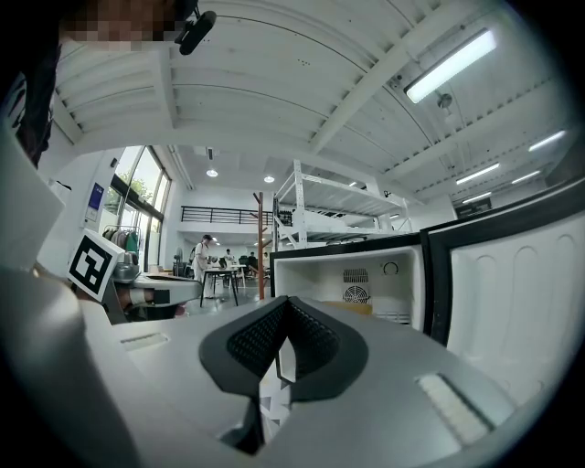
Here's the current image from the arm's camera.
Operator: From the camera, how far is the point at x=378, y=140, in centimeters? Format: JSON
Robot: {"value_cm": 170.8}
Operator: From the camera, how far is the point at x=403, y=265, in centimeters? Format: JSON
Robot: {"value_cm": 34.7}
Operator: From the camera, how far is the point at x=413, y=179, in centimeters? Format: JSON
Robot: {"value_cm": 257.6}
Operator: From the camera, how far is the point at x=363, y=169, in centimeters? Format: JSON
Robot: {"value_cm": 228.1}
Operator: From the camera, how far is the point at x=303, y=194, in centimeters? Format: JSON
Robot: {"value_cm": 133.0}
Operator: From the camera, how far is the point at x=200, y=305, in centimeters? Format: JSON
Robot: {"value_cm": 221.4}
